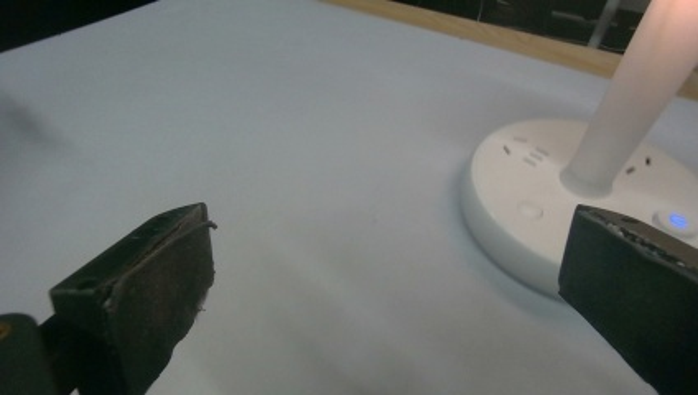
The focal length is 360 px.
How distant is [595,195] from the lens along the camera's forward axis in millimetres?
176

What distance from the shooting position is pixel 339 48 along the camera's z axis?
0.365 metres

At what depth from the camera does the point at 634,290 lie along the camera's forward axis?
0.226 ft

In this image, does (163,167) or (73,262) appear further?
(163,167)

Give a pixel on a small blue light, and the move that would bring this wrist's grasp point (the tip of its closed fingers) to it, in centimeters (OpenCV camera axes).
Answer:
(677,221), offset (14.3, 0.5, 5.1)

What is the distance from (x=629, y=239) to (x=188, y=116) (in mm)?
305

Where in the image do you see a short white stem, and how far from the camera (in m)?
(629, 99), 0.142 m

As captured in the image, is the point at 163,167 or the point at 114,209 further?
the point at 163,167

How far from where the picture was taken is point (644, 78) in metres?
0.134

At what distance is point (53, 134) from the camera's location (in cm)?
28.8

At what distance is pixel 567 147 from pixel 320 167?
15.1 centimetres

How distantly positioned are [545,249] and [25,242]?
0.288m

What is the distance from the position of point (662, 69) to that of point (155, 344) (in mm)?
179

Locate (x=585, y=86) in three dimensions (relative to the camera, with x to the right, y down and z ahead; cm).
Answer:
(19.9, -9.3, 29.9)

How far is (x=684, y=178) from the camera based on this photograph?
183 mm

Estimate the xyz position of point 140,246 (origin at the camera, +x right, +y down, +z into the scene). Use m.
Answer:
(-0.039, 0.009, 0.067)

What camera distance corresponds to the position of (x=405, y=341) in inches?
6.45

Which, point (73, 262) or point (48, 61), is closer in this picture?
point (73, 262)

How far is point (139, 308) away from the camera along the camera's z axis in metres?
0.061
